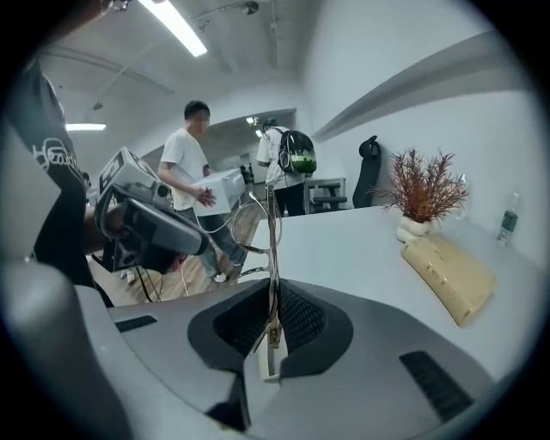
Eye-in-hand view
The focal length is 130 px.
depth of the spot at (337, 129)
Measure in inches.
54.5 inches.
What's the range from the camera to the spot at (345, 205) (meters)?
1.530 meters.
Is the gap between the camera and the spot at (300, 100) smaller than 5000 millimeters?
Yes.
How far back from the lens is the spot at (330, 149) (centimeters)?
173.4 centimeters.
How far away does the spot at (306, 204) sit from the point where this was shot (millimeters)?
1715 millimeters.
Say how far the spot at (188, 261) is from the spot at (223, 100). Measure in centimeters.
294.8 centimeters.
